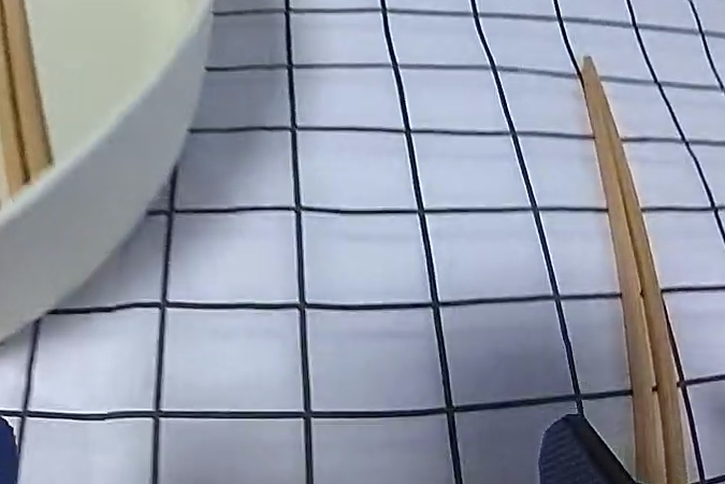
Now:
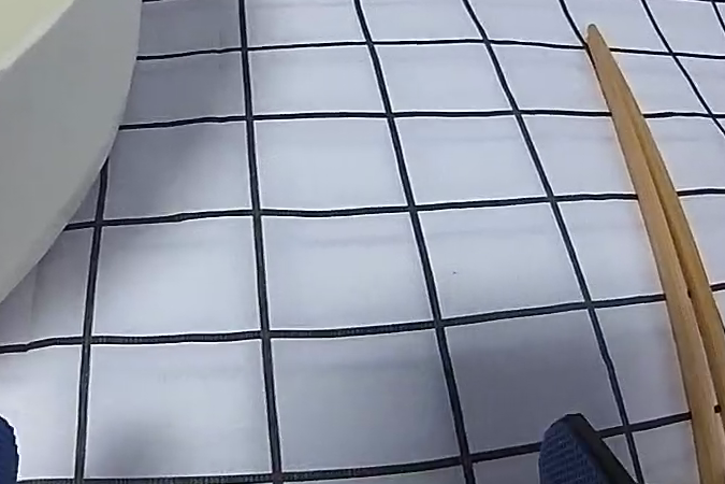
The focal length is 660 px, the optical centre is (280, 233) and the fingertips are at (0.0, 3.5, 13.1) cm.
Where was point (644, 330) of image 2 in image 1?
[601, 321]
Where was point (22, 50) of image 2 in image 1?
[122, 112]
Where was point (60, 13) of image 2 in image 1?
[154, 78]
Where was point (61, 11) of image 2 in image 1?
[154, 76]
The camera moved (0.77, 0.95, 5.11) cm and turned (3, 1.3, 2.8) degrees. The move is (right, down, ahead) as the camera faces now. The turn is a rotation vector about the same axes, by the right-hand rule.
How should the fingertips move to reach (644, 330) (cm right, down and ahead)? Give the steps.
In image 1: (601, 321)
Lens distortion: too large to triangulate
Estimated depth ≈ 17.3 cm
Right of the camera ≈ 10.8 cm
Down from the camera ≈ 2.9 cm
From the fingertips = (right, down, depth) - fingertips = (10.8, 2.9, 17.3) - (0.0, 3.5, 13.1) = (10.8, -0.6, 4.2) cm
Between the fingers? no
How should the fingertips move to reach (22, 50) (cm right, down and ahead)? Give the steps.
In image 1: (122, 112)
Lens distortion: too large to triangulate
Estimated depth ≈ 11.8 cm
Right of the camera ≈ -5.0 cm
Down from the camera ≈ -3.6 cm
From the fingertips = (right, down, depth) - fingertips = (-5.0, -3.6, 11.8) - (0.0, 3.5, 13.1) = (-5.0, -7.1, -1.3) cm
Between the fingers? no
